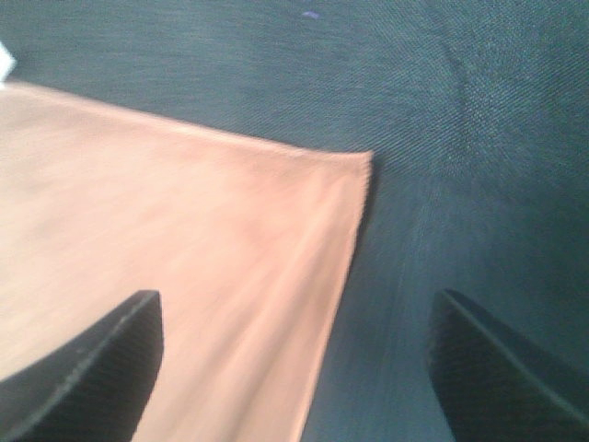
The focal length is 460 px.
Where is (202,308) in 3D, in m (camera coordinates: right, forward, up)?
(-0.047, 0.233, -0.052)

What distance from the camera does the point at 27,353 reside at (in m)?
0.241

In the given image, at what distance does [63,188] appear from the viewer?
258 millimetres

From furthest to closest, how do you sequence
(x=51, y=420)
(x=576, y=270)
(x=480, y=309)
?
(x=576, y=270) > (x=480, y=309) > (x=51, y=420)

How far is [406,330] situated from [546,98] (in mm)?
139

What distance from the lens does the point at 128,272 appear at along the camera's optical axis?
0.243 m

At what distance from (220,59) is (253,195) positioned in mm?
88

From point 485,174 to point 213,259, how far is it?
0.144 m

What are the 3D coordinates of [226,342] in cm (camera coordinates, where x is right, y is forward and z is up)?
(-3.4, 22.8, -6.8)

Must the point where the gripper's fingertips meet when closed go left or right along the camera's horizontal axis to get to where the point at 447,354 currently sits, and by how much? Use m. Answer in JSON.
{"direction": "right", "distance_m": 0.035}

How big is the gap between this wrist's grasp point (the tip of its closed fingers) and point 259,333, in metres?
0.112

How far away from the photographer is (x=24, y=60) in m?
0.289

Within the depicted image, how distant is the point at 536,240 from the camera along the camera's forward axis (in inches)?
8.70

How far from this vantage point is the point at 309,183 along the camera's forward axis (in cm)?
23.9

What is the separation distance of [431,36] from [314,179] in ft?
0.341

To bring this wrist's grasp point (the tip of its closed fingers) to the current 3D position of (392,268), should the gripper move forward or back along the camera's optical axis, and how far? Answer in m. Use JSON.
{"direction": "forward", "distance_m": 0.107}

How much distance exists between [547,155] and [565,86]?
0.133ft

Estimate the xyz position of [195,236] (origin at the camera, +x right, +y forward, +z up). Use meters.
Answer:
(-0.052, 0.242, -0.016)

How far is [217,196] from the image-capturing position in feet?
0.802

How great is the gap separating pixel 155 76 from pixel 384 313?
0.186 metres

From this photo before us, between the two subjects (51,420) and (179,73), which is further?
(179,73)

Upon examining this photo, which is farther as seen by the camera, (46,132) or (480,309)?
(46,132)

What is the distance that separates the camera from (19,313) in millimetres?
246

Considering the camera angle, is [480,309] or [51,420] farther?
[480,309]

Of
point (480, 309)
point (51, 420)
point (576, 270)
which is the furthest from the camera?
point (576, 270)

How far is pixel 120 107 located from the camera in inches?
10.55

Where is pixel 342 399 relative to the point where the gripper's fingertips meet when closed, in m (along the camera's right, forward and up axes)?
(0.022, 0.097, -0.060)
